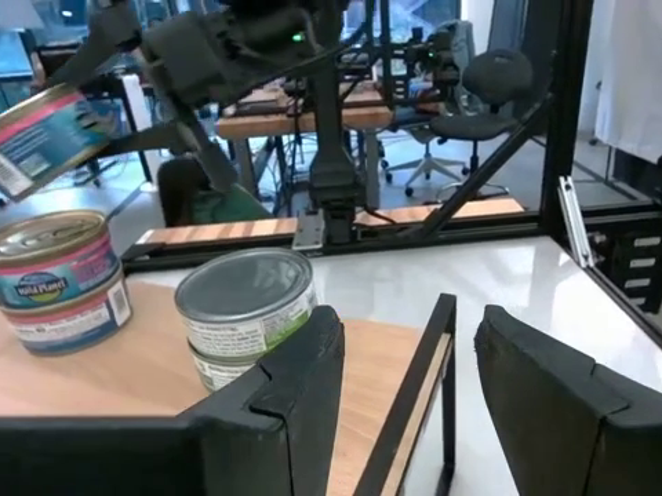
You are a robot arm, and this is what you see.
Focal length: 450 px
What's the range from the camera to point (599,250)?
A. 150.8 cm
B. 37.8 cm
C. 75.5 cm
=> C
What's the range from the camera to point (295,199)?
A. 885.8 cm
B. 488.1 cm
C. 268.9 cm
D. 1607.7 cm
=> C
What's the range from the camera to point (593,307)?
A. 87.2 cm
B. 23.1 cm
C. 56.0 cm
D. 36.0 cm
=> C
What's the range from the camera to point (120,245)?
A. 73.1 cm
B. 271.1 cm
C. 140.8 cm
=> B
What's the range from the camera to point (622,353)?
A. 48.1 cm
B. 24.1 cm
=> A
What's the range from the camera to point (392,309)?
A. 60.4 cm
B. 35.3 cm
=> A
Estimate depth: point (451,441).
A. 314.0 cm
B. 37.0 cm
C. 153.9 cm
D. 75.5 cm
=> B
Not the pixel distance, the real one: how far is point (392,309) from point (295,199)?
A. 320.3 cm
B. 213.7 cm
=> B
